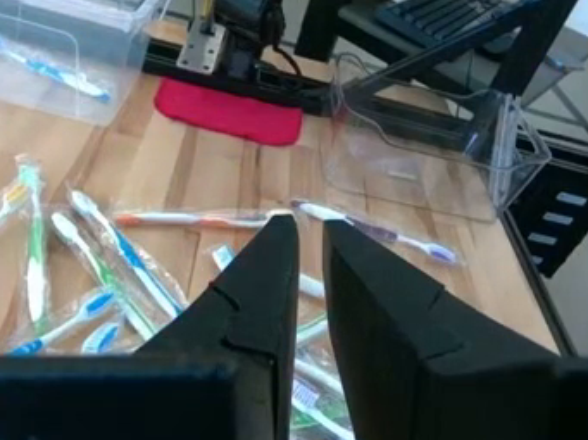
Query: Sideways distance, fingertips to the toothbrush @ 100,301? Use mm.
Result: 136 millimeters to the left to line up with the toothbrush @ 100,301.
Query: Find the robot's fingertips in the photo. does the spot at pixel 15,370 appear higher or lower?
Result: The spot at pixel 15,370 is lower in the photo.
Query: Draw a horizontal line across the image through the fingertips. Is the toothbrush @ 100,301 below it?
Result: Yes.
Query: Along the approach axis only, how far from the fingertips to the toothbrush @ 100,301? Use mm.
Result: 271 millimeters along the approach axis.
